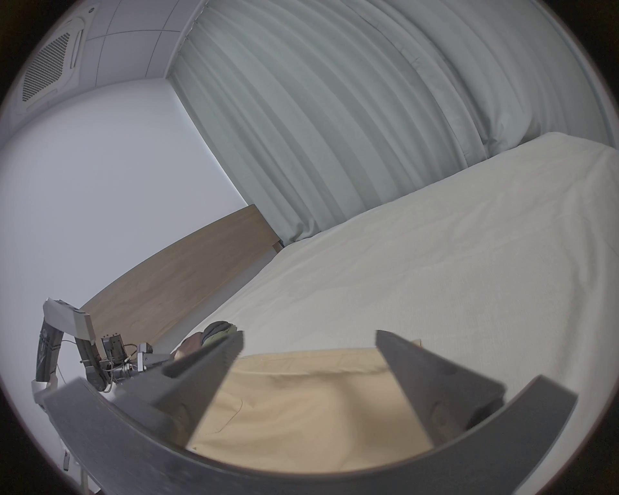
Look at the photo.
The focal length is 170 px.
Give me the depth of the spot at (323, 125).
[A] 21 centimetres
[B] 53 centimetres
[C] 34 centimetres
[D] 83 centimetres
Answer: [D] 83 centimetres
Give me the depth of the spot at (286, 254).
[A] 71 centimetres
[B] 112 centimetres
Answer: [B] 112 centimetres
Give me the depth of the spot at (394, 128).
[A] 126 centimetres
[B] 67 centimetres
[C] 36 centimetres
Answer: [B] 67 centimetres
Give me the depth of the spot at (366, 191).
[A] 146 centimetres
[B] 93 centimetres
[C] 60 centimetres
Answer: [B] 93 centimetres
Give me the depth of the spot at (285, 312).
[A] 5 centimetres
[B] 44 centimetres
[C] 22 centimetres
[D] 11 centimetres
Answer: [B] 44 centimetres
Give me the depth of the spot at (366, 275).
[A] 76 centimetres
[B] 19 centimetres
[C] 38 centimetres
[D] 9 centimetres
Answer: [C] 38 centimetres
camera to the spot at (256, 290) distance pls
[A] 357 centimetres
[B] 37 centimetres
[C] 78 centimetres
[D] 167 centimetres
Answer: [C] 78 centimetres
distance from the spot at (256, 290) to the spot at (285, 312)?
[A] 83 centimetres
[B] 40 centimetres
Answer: [B] 40 centimetres
